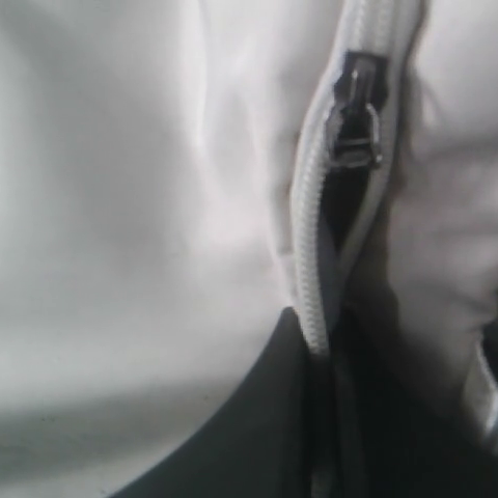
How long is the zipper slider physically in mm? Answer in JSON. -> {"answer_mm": 23}
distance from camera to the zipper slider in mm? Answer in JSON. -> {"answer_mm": 102}
